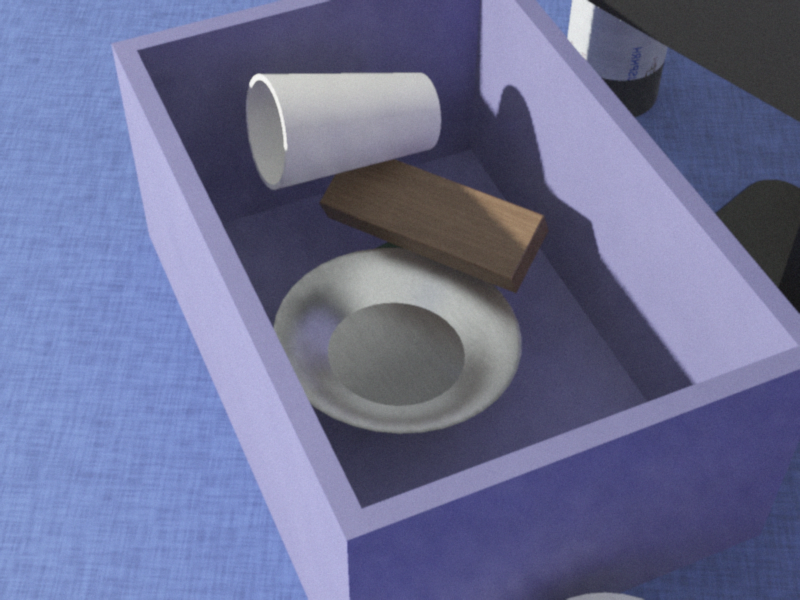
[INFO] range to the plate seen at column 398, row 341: 0.814 m
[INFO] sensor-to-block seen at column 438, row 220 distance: 0.824 m
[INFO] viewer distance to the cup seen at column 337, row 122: 0.793 m
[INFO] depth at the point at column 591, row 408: 0.829 m
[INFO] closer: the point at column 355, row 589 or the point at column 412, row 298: the point at column 355, row 589
